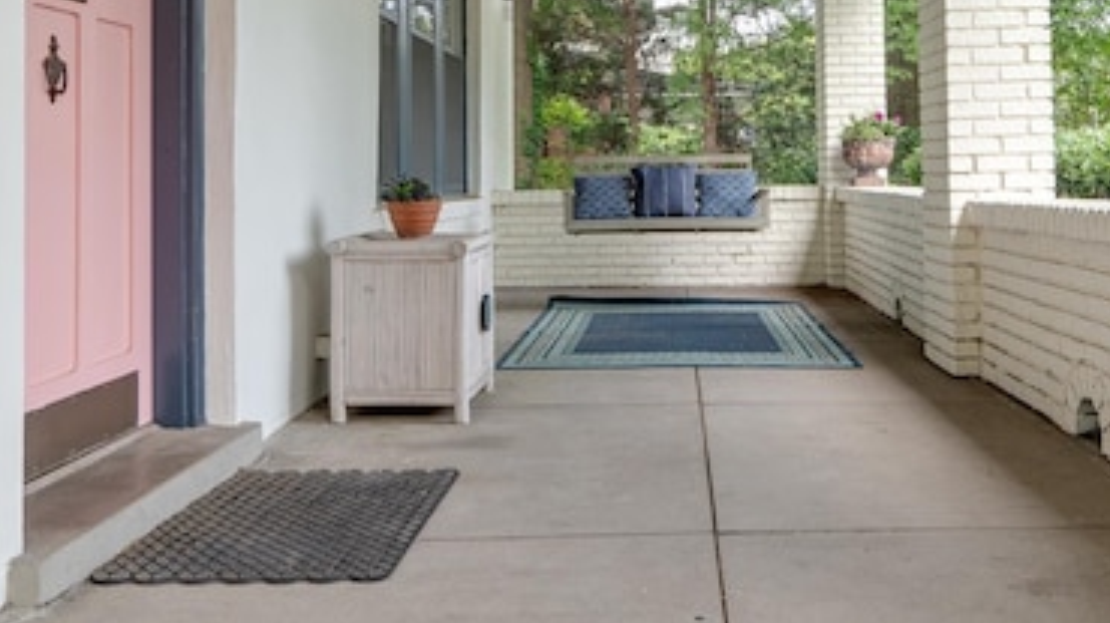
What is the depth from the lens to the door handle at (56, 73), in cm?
243.5
